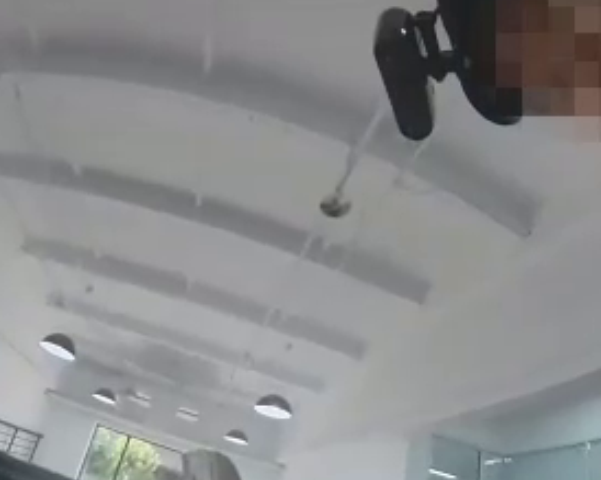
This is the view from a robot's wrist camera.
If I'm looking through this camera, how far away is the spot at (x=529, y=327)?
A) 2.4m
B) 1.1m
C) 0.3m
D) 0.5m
A
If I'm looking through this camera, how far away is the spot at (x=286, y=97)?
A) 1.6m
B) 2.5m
B
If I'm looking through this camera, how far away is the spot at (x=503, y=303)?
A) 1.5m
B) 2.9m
B
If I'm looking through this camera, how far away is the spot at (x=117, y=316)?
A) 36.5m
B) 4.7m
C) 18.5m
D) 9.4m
B
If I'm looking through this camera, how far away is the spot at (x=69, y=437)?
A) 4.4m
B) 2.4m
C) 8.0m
A
